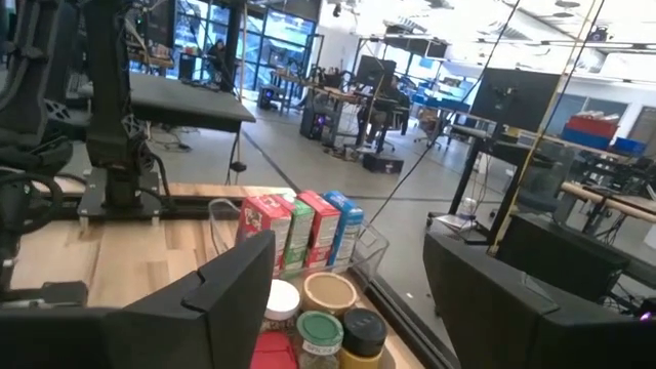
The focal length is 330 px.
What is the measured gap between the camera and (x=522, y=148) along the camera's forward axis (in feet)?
7.808

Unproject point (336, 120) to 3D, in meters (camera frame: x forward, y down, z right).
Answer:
(4.930, -0.973, 0.165)

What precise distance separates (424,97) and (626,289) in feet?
10.594

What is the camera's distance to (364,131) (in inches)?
181.01

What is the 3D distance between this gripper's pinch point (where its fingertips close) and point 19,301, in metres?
0.373

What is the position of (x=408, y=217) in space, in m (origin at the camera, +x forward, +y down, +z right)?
(3.280, 0.313, 0.818)

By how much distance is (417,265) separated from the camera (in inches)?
95.49

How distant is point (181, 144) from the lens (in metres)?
3.600

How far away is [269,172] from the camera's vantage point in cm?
348.5

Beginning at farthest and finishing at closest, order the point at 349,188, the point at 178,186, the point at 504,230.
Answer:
the point at 349,188, the point at 504,230, the point at 178,186

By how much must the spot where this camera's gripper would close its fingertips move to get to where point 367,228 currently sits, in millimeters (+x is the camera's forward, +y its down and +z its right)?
(451, 52, 60)

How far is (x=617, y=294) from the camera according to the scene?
204.5cm

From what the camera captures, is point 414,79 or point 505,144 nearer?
point 505,144

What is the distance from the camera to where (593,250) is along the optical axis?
190.3 centimetres

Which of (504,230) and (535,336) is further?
(504,230)

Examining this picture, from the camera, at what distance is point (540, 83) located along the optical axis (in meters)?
2.231

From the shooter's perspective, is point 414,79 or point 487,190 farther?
point 414,79

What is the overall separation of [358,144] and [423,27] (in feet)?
6.258

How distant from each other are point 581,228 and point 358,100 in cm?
295.1

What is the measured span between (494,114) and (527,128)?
1.136 feet

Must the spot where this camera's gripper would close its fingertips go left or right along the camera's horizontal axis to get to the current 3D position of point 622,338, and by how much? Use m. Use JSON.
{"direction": "right", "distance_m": 0.029}

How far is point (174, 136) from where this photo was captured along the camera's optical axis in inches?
148.27

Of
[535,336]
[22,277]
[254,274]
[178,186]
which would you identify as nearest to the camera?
[535,336]

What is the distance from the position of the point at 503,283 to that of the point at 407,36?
5.195 metres

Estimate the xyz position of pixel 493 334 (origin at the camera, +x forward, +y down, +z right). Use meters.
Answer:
(0.070, 0.032, 0.036)

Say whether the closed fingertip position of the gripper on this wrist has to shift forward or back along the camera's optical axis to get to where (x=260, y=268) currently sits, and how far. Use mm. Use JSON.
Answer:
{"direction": "back", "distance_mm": 21}

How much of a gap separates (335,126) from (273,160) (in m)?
1.445
